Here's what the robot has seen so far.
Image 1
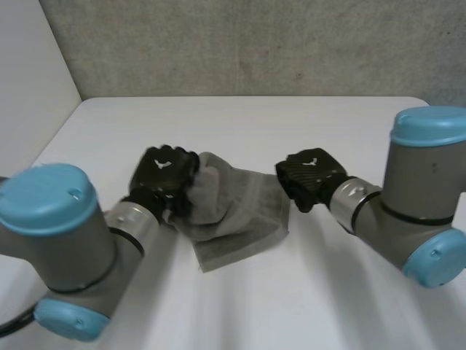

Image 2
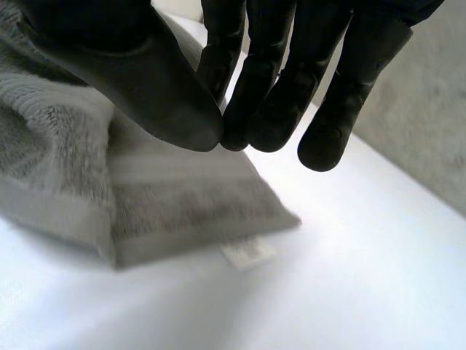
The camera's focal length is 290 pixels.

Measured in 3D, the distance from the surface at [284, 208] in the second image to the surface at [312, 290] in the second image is 3.5 inches.
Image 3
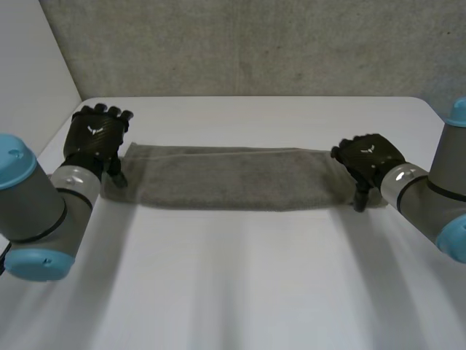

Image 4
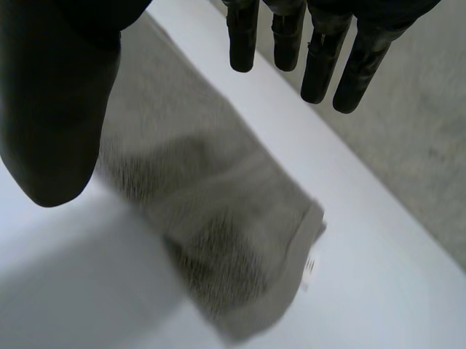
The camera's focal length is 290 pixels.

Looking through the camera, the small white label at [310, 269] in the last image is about 10.6 inches away.
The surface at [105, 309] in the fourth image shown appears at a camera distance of 6.0 inches.
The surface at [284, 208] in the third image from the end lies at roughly 11.5 inches from the camera.
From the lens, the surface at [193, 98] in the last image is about 13.5 inches away.
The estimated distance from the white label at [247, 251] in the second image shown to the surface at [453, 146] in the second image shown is 20.0 inches.
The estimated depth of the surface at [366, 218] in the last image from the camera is 16.6 inches.
